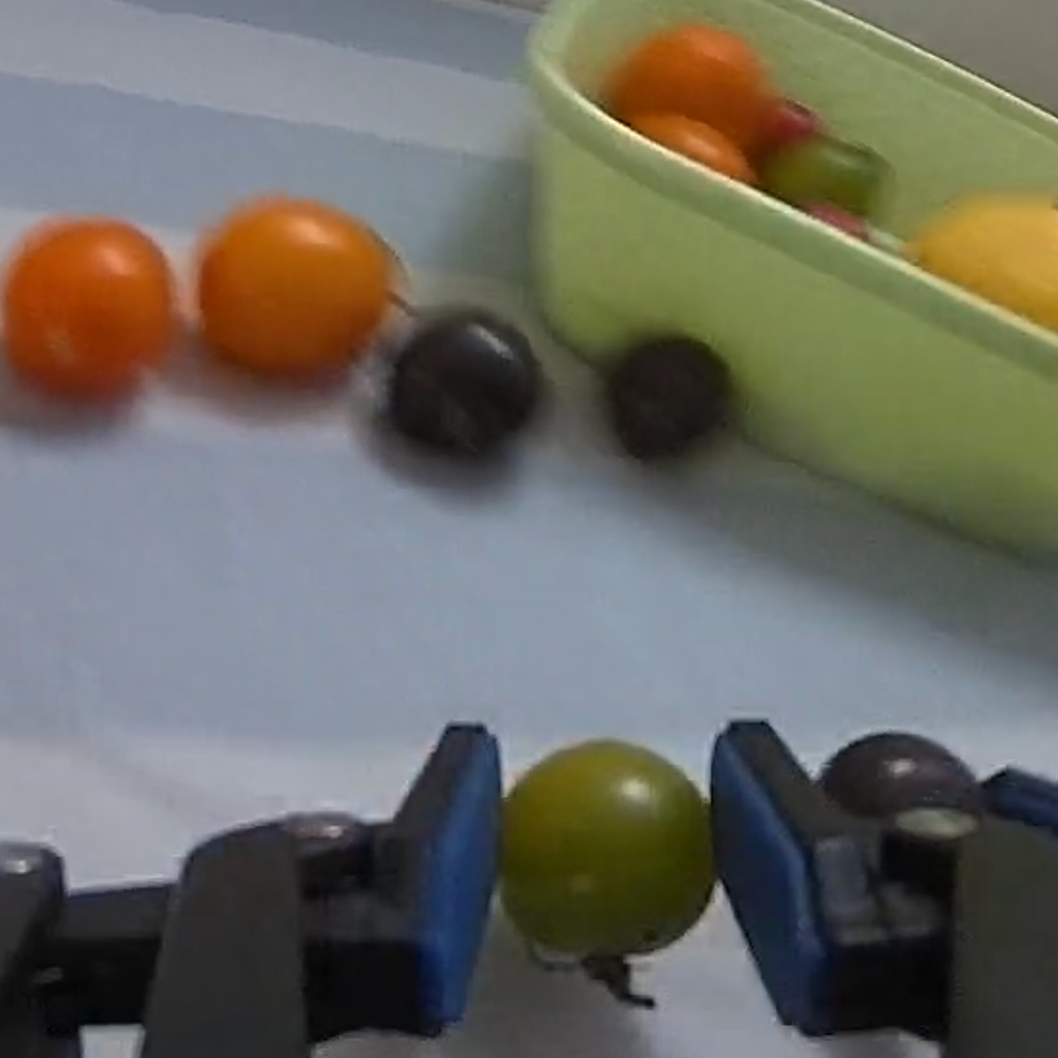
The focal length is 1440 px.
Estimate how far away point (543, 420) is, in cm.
26.8
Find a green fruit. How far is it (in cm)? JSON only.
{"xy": [821, 167], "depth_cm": 36.1}
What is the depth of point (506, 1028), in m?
0.165
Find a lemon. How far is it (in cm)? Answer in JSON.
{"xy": [1034, 255], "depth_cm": 28.6}
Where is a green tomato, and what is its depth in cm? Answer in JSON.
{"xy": [608, 827], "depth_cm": 14.2}
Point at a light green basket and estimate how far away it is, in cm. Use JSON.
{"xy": [863, 367], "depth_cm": 27.0}
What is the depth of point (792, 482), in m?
0.287
